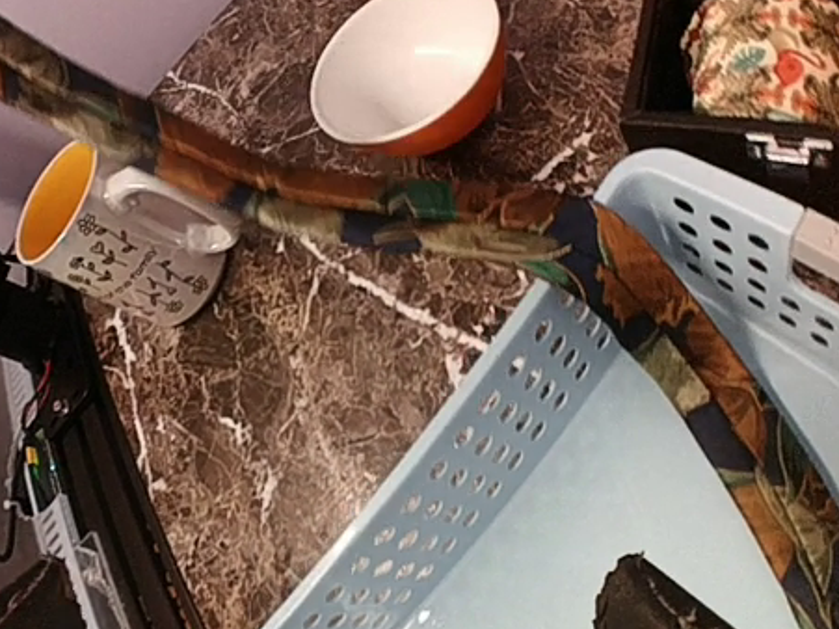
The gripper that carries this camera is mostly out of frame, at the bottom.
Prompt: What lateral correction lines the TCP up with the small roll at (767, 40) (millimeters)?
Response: 156 mm to the right

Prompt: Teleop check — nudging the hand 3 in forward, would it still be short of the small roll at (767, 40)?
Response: Yes

